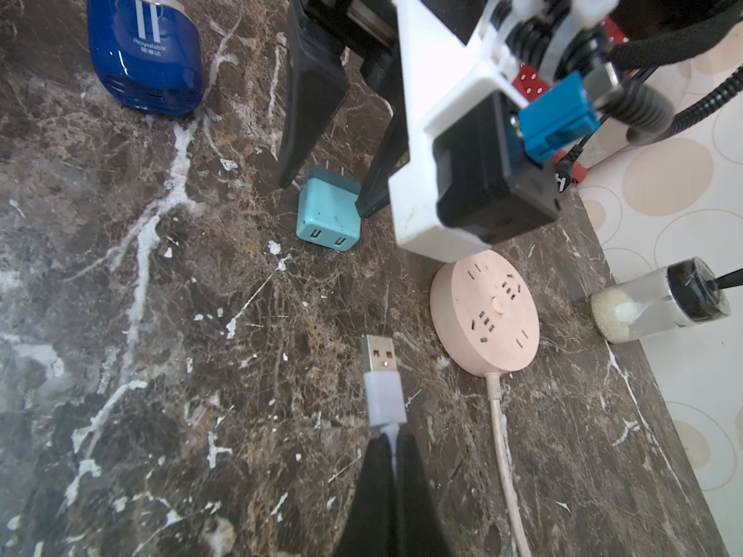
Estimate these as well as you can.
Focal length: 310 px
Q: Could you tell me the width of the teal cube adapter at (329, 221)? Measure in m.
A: about 0.042 meters
